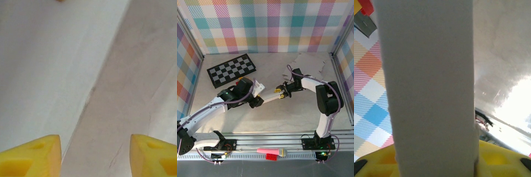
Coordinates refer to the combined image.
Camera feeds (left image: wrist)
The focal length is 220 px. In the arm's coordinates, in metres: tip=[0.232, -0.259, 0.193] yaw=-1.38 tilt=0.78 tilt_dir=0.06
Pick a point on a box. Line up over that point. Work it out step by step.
Box: at (48, 58)
Where the gripper would land: (76, 139)
Offset right in the picture: about -0.030 m
Offset up in the picture: about 0.063 m
Picture right, in the arm's axes = (cos(yaw), sin(yaw)) = (cos(-1.38), sin(-1.38)) = (0.190, -0.982)
Picture up, in the arm's axes = (-sin(yaw), cos(yaw)) = (0.982, 0.190)
Move = offset right * picture right + offset up * picture up = -0.030 * (0.190, -0.982) + 0.063 * (0.982, 0.190) = (0.056, 0.041) m
New position = tip + move = (0.232, -0.259) + (0.056, 0.041) = (0.288, -0.218) m
Length of the move = sqrt(0.056^2 + 0.041^2) = 0.069 m
Already lined up (within 0.02 m)? 0.069 >= 0.02, so no
